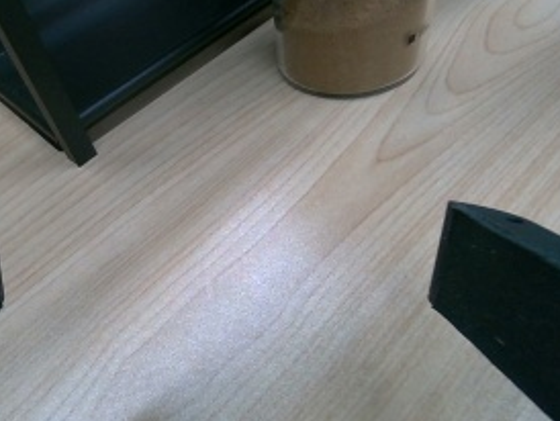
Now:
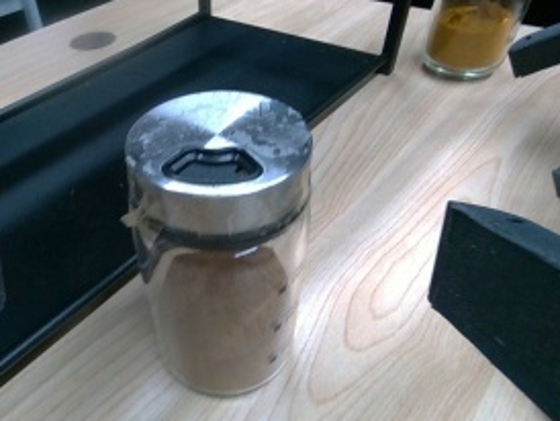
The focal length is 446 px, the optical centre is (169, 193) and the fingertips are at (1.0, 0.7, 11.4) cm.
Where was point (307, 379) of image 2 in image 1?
[445, 77]
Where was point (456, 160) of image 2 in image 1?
out of view
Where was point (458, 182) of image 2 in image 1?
out of view
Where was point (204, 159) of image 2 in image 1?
out of view
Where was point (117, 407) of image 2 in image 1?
[246, 116]
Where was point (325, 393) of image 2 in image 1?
[467, 85]
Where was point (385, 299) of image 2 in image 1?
[533, 13]
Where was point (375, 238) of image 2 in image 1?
out of view
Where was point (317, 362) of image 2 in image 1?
[456, 65]
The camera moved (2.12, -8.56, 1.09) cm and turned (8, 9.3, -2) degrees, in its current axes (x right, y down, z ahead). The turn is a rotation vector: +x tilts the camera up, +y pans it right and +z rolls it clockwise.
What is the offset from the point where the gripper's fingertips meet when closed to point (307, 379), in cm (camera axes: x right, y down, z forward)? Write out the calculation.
In image 1: (445, 77)
Lens distortion: small
Without the rotation = (445, 77) rotated by (-8, -9.3, 2) degrees = (351, 156)
Disparity in y = 156 - 379 = -223 px
Pixels from centre = 156 - 193 = -37 px
Depth = (focal length · move down - pixels from centre · move ahead) / disparity = (446 · (-8.56) - (-37) · 1.09) / (-223) = (-3817.76 - (-40.33)) / (-223) = -3777.43 / (-223) = 16.9 cm
Right of the camera = (x - centre x) · depth / focal length = (307 - 169) · 16.9 / 446 = 5.2 cm
Down from the camera = (y - centre y) · depth / focal length = (379 - 193) · 16.9 / 446 = 7.0 cm
Offset = (right, down, depth) - fingertips = (5.2, 7.0, 16.9) - (1.0, 0.7, 11.4) = (4.2, 6.3, 5.5) cm
Would the fingertips close on that exact spot? no
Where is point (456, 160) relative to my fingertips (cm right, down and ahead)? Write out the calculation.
In image 1: out of view, so can't triangulate
Estimated depth ≈ 26.0 cm
Right of the camera ≈ 16.9 cm
Down from the camera ≈ -1.9 cm
Offset = (right, down, depth) - fingertips = (16.9, -1.9, 26.0) - (1.0, 0.7, 11.4) = (15.9, -2.6, 14.6) cm
Would the fingertips close on that exact spot? no
